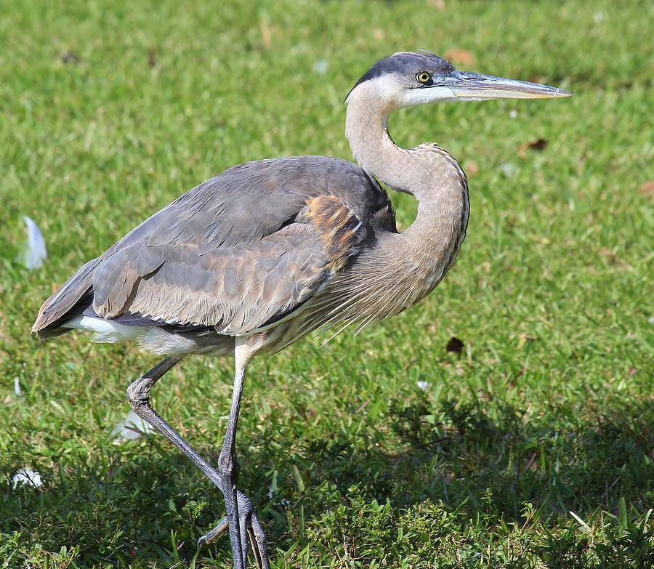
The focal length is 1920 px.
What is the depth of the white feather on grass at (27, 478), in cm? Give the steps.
Edge pixels: (11, 481), (42, 481)
Actual size ~ 13.5 cm
Size in the image = 42 - 11 = 31 px
Depth = focal length * actual size / size in the image = 1920 * 13.5 / 31 = 836.1 cm
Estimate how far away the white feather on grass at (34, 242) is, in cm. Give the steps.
Edge pixels: (30, 217), (28, 269)
Actual size ~ 31.2 cm
Size in the image = sqrt((30 - 28)**2 + (269 - 217)**2) = 52 px
Depth = focal length * actual size / size in the image = 1920 * 31.2 / 52 = 1152.0 cm
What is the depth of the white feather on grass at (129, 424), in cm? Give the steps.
Edge pixels: (139, 417), (116, 441)
Actual size ~ 16.3 cm
Size in the image = sqrt((139 - 116)**2 + (441 - 417)**2) = 33 px
Depth = focal length * actual size / size in the image = 1920 * 16.3 / 33 = 948.4 cm
